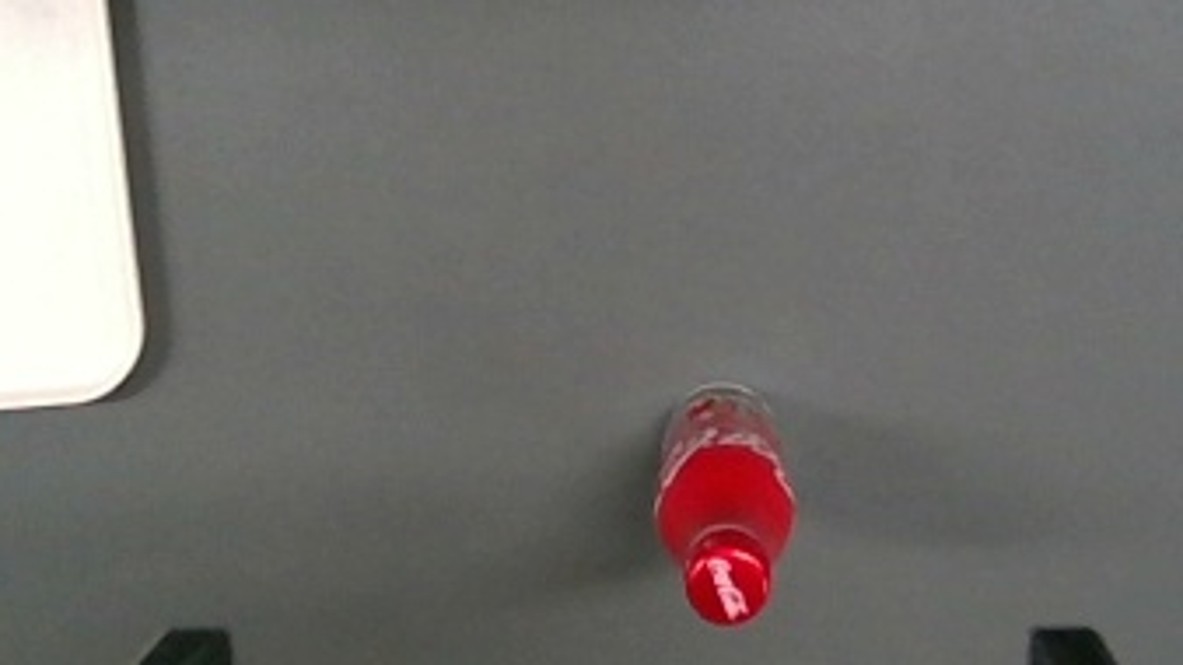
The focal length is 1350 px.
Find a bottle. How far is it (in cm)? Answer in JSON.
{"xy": [722, 488], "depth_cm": 47.4}
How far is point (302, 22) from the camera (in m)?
0.600
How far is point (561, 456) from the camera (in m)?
0.613
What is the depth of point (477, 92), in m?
0.602
